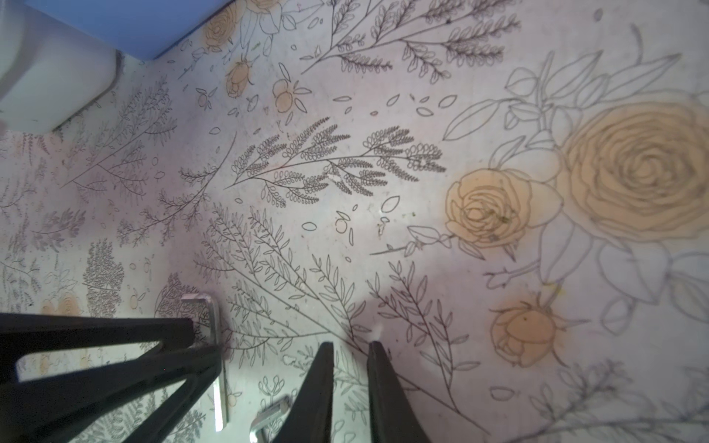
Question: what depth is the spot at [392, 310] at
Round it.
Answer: 10 cm

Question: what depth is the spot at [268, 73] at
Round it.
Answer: 13 cm

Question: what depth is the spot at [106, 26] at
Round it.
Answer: 14 cm

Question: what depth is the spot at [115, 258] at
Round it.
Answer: 18 cm

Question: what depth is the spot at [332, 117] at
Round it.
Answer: 11 cm

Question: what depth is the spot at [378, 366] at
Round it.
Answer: 8 cm

